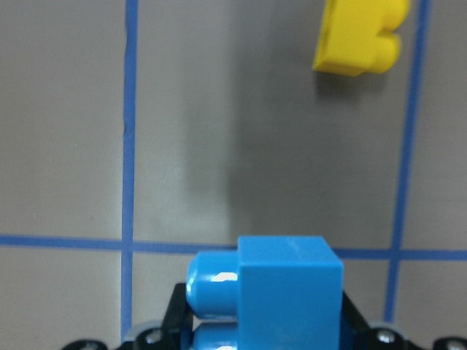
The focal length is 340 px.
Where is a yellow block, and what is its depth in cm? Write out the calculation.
Position in the image: (357, 44)
Endpoints: (321, 27), (400, 42)
Apparent size = sqrt((400 - 321)^2 + (42 - 27)^2) = 80 px
Physical size ≈ 6.1 cm
Distance = focal length * physical size / apparent size = 340 * 6.1 / 80 = 25.9 cm
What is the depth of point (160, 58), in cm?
27.9
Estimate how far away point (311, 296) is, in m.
0.123
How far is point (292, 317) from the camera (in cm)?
12.4
